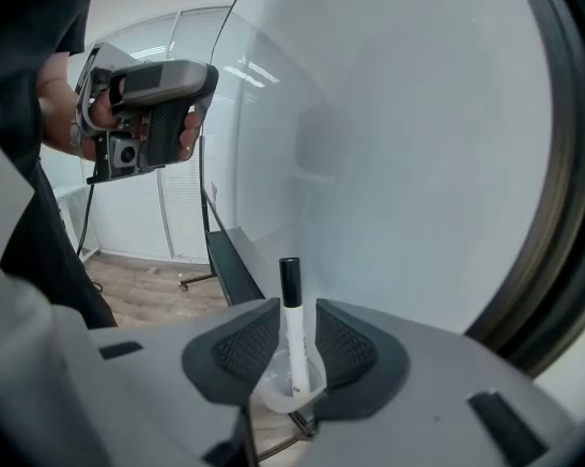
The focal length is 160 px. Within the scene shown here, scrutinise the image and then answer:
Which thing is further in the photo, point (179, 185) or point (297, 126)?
point (179, 185)

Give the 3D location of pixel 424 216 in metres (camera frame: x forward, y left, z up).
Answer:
(0.066, -0.065, 0.008)

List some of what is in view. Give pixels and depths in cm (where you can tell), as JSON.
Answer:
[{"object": "white whiteboard marker", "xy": [293, 325], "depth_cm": 11.7}, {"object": "small clear holder", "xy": [275, 395]}]

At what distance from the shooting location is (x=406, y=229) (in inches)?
2.97

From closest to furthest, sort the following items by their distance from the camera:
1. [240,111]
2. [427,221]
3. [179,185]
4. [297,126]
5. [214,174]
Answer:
1. [427,221]
2. [297,126]
3. [240,111]
4. [214,174]
5. [179,185]

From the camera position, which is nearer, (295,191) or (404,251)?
(404,251)

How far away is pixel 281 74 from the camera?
13.0cm

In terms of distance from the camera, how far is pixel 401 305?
0.274 feet

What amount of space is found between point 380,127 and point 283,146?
0.105 m

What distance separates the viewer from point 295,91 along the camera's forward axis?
12.0 centimetres

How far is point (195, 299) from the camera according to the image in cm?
105.1

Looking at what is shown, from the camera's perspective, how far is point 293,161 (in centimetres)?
14.6

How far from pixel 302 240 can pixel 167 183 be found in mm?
1494

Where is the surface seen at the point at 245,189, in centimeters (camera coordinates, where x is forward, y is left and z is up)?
(26.6, 8.1, 7.5)

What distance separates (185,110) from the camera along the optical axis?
10.0 centimetres

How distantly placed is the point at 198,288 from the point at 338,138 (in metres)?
1.381

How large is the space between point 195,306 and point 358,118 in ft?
4.336

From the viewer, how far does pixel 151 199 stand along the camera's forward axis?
3.751 ft
